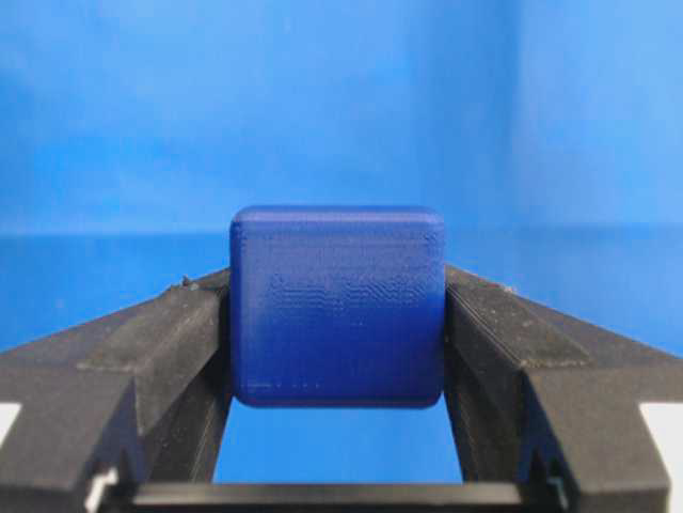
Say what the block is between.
the two dark gripper fingers
Can you tell me which is farther away, the blue block at [338, 306] or the spot at pixel [227, 67]? Return JSON.
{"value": "spot at pixel [227, 67]"}
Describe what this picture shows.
A dark gripper holds a blue block with rounded edges in front of a bright blue background.
